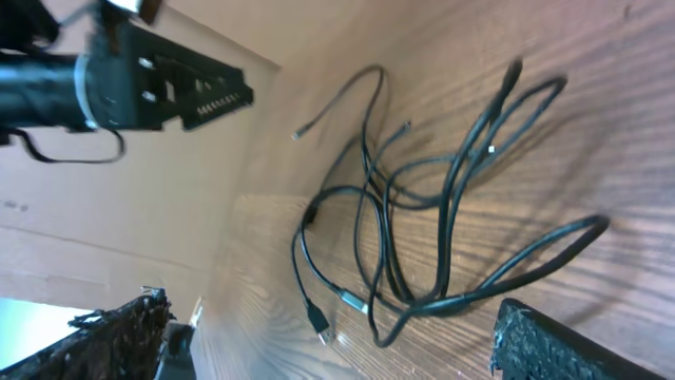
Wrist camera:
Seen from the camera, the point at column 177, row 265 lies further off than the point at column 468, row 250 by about 0.665 metres.
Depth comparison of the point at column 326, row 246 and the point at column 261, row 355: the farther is the point at column 261, row 355.
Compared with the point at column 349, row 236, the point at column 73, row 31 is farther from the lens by 0.392 metres.
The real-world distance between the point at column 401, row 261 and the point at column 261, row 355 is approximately 0.315 metres.
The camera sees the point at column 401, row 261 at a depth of 0.304 metres.
